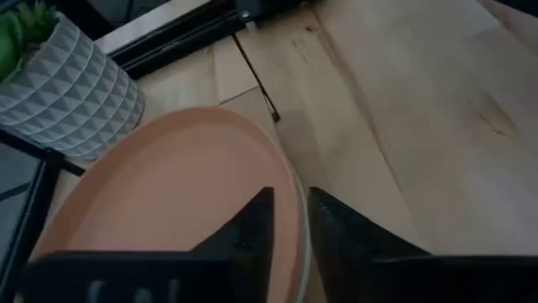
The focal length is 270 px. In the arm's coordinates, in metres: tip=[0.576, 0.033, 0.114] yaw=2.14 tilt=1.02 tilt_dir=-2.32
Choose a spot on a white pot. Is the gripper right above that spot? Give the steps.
White pot: pixel (71, 100)
Going straight down, the gripper lands at: (345, 264)
Gap right in the image: about -0.260 m
Gap up in the image: about 0.177 m
Image right, in the arm's axes = (cos(yaw), sin(yaw)) = (cos(2.14), sin(2.14)) = (-0.539, 0.842)
Image up, in the arm's axes = (-sin(yaw), cos(yaw)) = (-0.842, -0.539)
Move = gap right * image right + gap up * image up = -0.260 * (-0.539, 0.842) + 0.177 * (-0.842, -0.539) = (-0.009, -0.314) m
New position = tip + move = (0.576, 0.033) + (-0.009, -0.314) = (0.567, -0.281) m
Length of the move = sqrt((-0.009)^2 + (-0.314)^2) = 0.314 m
Lined up (within 0.02 m)? 0.314 >= 0.02, so no
